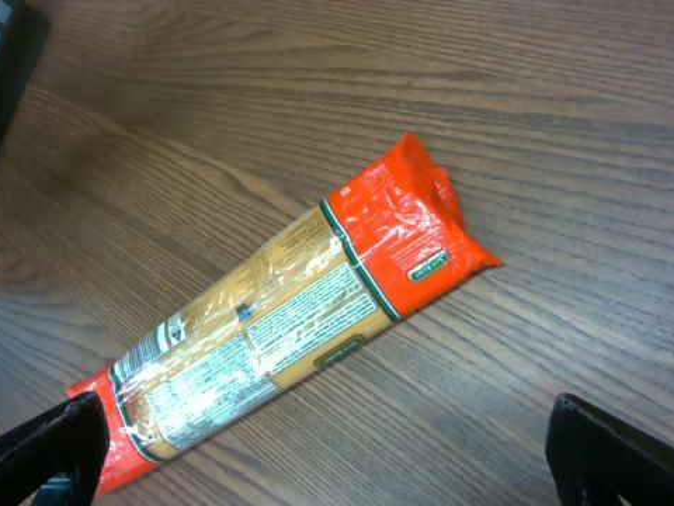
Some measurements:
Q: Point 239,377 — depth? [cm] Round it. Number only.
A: 27
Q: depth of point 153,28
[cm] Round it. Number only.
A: 45
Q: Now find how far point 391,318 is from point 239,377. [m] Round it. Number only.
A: 0.10
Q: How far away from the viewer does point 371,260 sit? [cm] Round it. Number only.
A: 25
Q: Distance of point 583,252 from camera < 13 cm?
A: no
